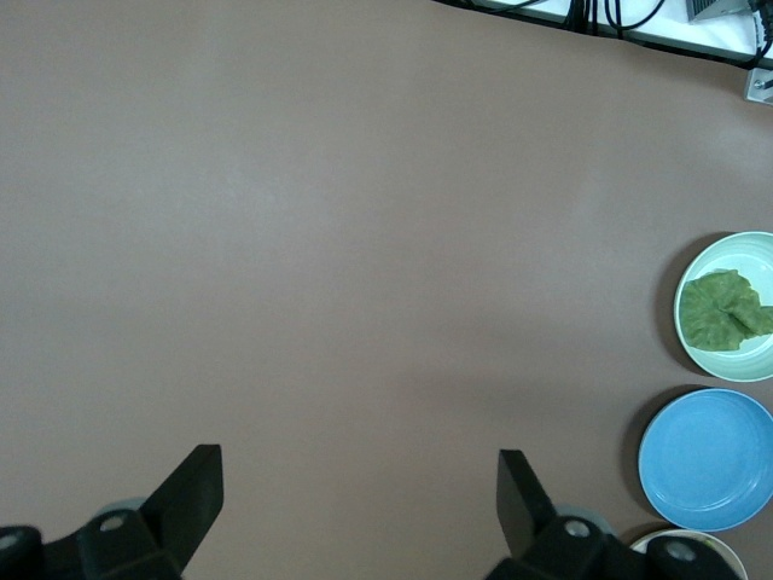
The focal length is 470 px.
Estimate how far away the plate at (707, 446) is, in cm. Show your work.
Physical size ≈ 19.6 cm
Opposite edges: (705, 389), (705, 531)
Apparent size = 531 − 389 = 142 px
Depth = focal length × physical size / apparent size = 470 × 19.6 / 142 = 64.9 cm
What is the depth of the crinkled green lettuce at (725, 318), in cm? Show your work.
Physical size ≈ 10.5 cm
Opposite edges: (721, 271), (729, 349)
Apparent size = √((729 − 721)² + (349 − 271)²) = 78 px
Depth = focal length × physical size / apparent size = 470 × 10.5 / 78 = 63.3 cm
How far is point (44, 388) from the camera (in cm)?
60.3
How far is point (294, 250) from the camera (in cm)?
60.4
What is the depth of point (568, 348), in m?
0.63
